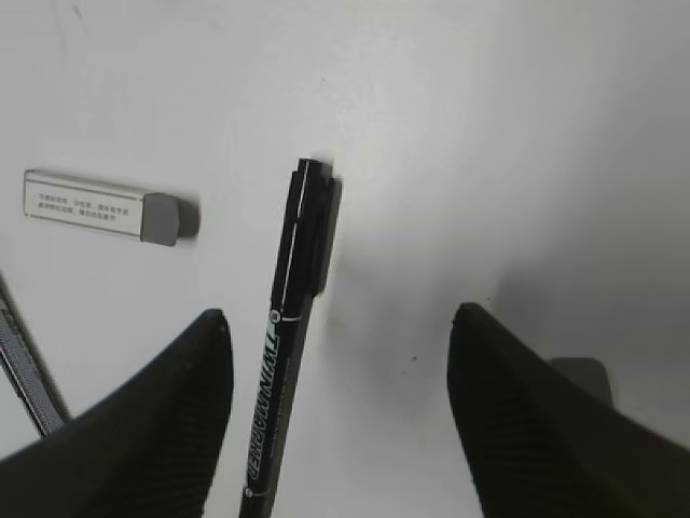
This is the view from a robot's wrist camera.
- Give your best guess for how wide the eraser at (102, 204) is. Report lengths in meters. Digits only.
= 0.015
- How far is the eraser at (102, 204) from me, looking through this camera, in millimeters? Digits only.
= 167
